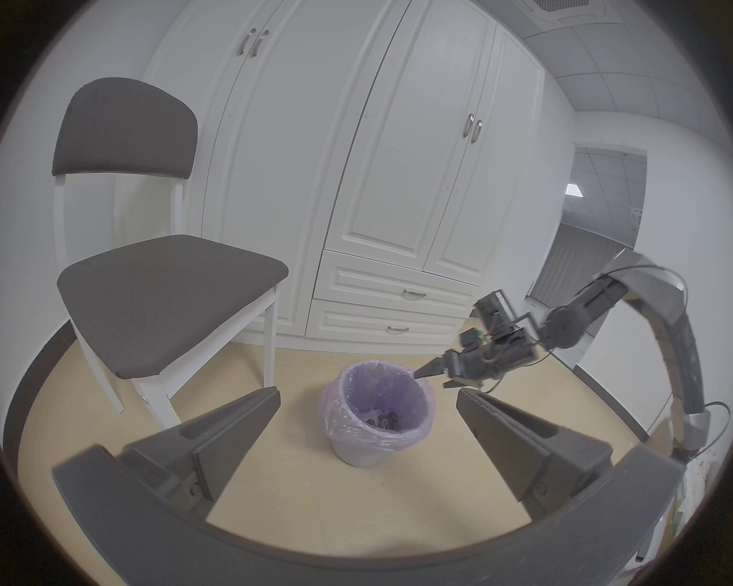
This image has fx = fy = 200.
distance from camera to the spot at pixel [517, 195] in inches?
approx. 29.1 inches
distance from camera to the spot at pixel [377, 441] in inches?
approx. 12.7 inches
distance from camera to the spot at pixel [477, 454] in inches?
approx. 20.6 inches
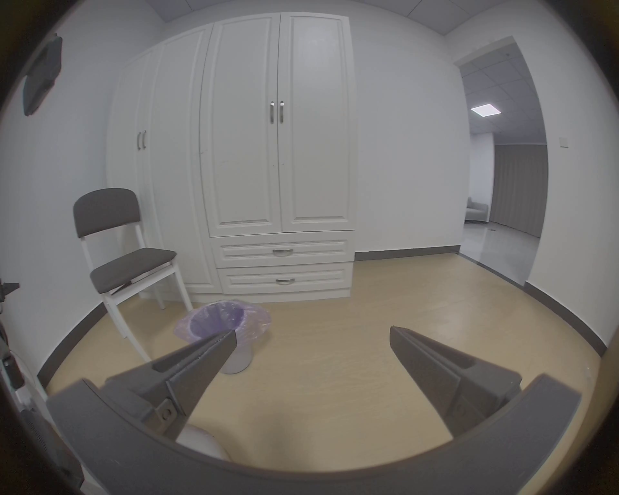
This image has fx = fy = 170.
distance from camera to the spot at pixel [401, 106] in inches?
approx. 45.1 inches
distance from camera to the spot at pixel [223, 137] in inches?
approx. 26.1 inches
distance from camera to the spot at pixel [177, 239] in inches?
approx. 31.7 inches
